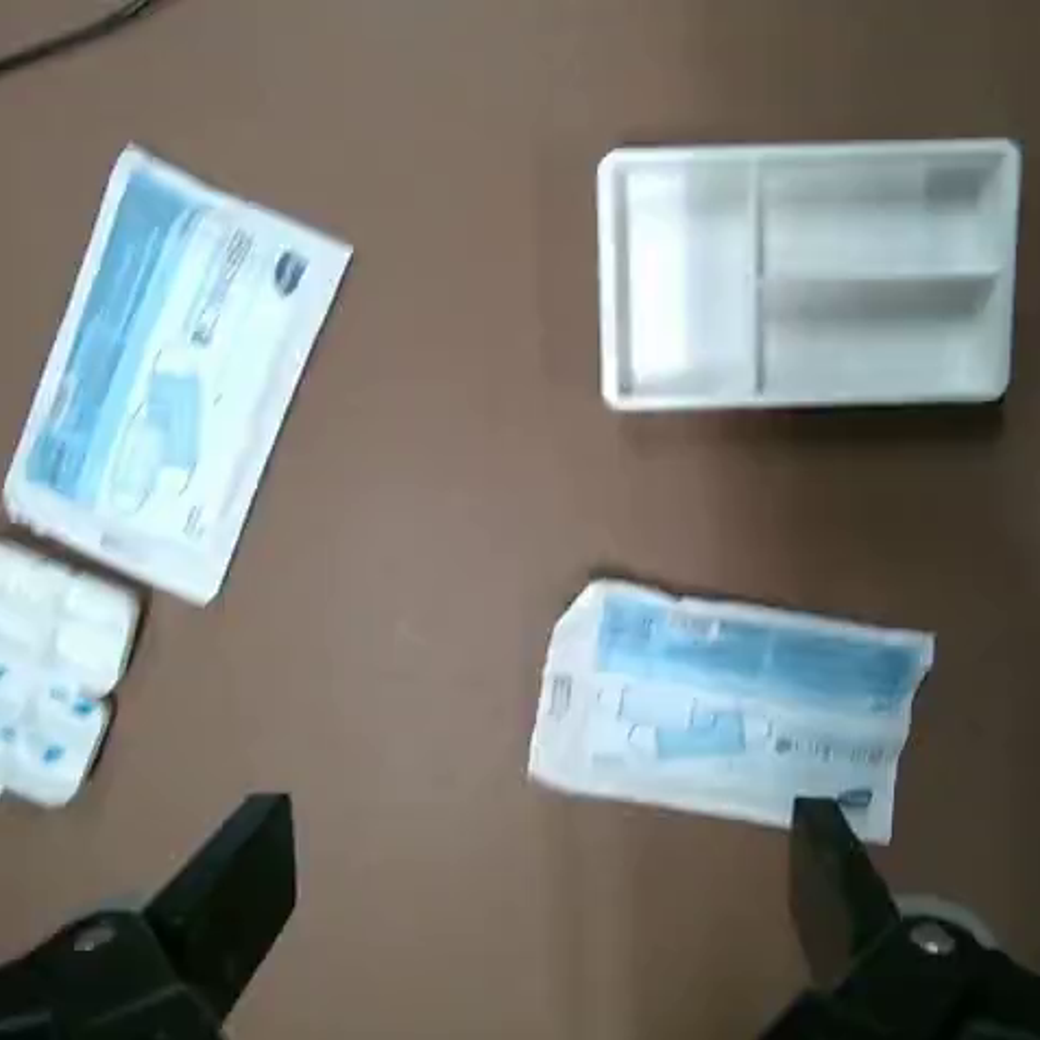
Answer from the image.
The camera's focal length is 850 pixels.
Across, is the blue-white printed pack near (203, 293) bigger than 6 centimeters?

yep

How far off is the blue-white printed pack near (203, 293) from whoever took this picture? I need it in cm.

51.3 centimeters

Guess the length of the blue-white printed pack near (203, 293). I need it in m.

0.245 meters

